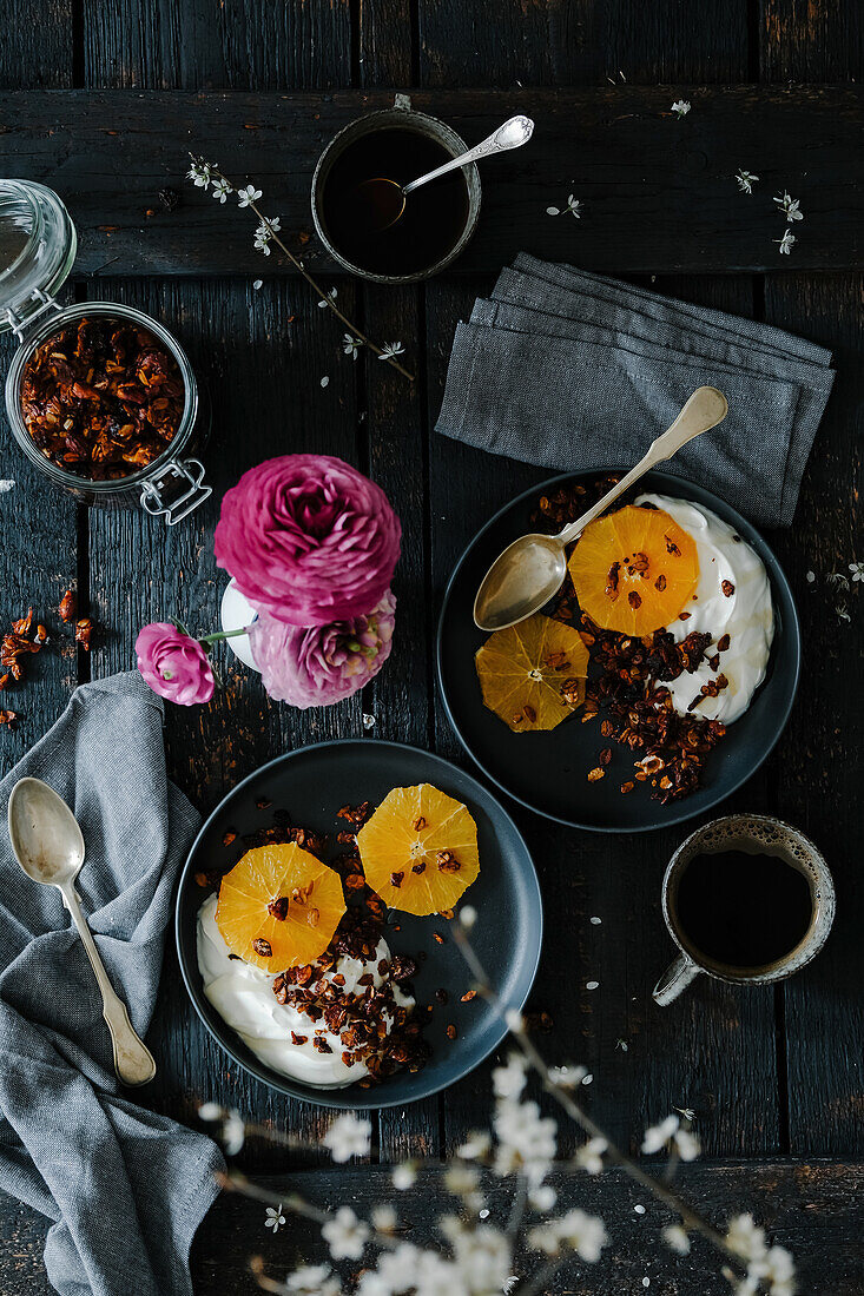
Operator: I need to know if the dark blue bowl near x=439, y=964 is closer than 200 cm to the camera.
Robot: yes
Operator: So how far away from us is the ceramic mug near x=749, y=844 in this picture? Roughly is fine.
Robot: 99 cm
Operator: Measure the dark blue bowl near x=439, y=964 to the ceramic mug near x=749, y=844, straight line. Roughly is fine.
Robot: 20 cm
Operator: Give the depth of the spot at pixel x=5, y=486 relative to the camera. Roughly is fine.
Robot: 100 cm
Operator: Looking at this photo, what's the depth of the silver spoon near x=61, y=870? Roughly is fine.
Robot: 98 cm
